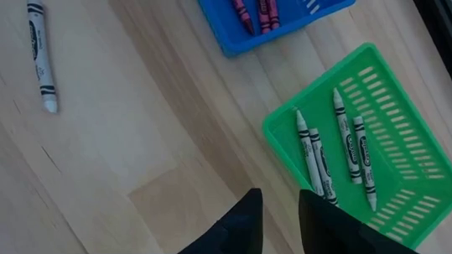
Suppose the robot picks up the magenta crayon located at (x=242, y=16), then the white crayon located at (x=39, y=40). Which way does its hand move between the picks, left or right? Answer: Left
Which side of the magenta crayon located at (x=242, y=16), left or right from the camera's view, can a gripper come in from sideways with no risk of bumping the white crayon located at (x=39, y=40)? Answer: Right
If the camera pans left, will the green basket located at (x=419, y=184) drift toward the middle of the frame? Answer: No
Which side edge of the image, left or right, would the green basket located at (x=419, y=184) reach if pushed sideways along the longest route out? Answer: Left
